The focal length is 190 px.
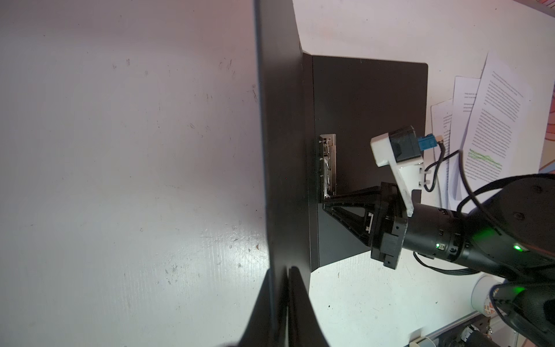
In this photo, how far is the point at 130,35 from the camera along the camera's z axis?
0.664 feet

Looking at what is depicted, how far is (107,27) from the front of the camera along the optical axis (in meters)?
0.195

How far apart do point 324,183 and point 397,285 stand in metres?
0.290

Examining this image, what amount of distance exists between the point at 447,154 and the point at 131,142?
1.781ft

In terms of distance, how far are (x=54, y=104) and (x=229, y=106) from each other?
168 mm

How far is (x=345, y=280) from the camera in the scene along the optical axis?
0.350 meters

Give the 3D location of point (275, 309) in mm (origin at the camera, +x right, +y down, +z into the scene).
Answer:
(-1, 45, 68)

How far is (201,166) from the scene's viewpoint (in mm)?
242

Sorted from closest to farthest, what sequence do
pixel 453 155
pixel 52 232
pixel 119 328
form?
pixel 52 232, pixel 119 328, pixel 453 155

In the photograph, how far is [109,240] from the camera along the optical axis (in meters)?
0.220

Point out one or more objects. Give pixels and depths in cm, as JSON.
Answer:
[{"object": "files", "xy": [492, 120], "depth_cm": 43.6}, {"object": "metal spine clip", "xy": [329, 168], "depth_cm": 29.8}]

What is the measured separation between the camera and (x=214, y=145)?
0.802 feet

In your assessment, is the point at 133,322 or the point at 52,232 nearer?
the point at 52,232

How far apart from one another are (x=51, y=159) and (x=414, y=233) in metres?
0.403

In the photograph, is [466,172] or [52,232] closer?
[52,232]

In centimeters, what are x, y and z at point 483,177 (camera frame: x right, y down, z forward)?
(47.9, 1.6, 45.2)

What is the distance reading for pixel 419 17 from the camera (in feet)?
1.077

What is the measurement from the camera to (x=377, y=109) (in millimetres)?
321
